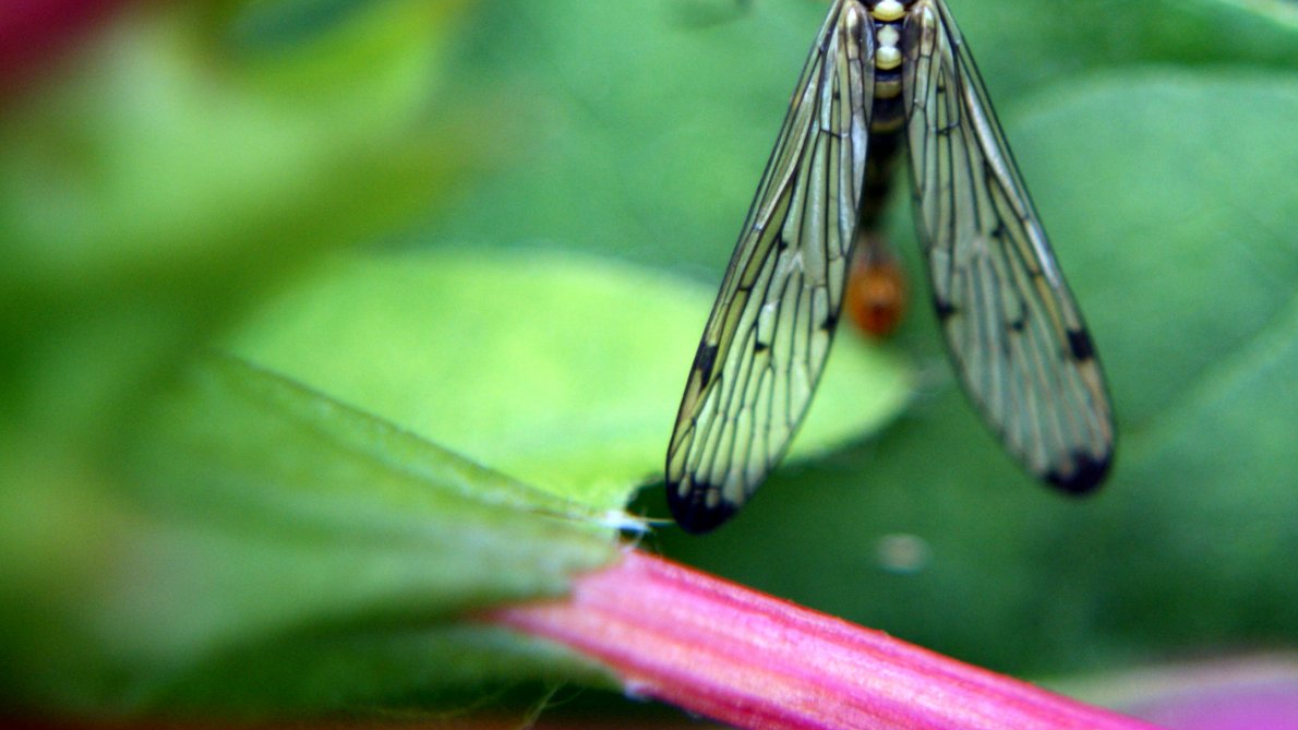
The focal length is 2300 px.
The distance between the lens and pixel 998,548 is 0.057 meters.
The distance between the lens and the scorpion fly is 0.062 meters.
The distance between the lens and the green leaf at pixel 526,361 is 0.053 meters.
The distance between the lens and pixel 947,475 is 0.058 meters.
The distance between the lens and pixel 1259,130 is 0.057 meters.
